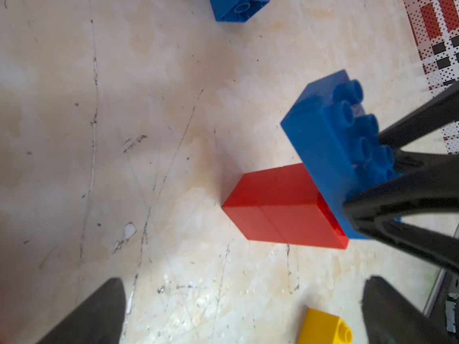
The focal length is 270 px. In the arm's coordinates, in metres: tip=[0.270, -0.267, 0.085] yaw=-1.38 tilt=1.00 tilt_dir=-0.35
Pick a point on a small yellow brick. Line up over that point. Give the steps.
Small yellow brick: pixel (326, 333)
Going straight down, the gripper lands at: (160, 274)
Error right in the image ≈ 0.119 m
Error up in the image ≈ -0.042 m
Image right, in the arm's axes = (cos(yaw), sin(yaw)) = (cos(-1.38), sin(-1.38)) = (0.190, -0.982)
Image up, in the arm's axes = (-sin(yaw), cos(yaw)) = (0.982, 0.190)
Move = error right * image right + error up * image up = 0.119 * (0.190, -0.982) + (-0.042) * (0.982, 0.190) = (-0.019, -0.125) m
New position = tip + move = (0.270, -0.267) + (-0.019, -0.125) = (0.251, -0.392) m
Distance to move = sqrt((-0.019)^2 + (-0.125)^2) = 0.126 m
Lined up before moving (within 0.02 m)? 0.126 >= 0.02, so no
